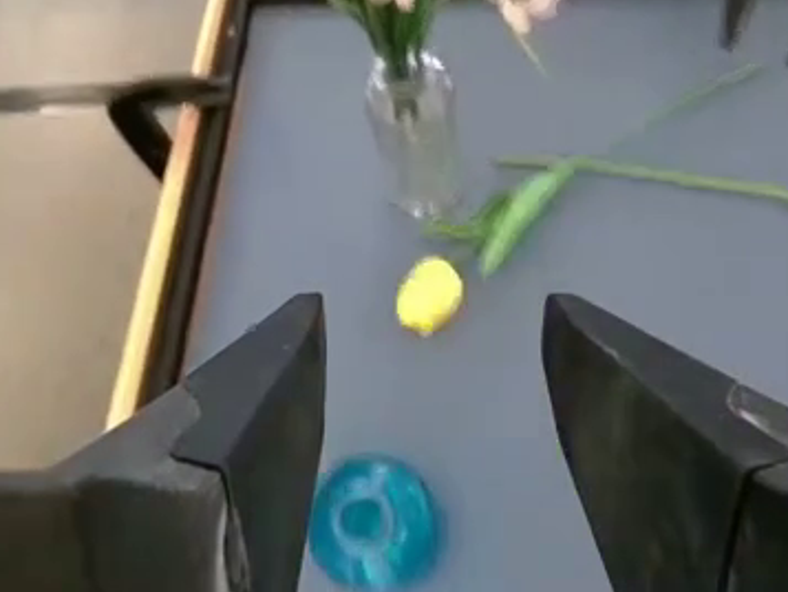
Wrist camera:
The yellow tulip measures 4.8 centimeters across.
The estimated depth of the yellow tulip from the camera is 45.1 centimeters.
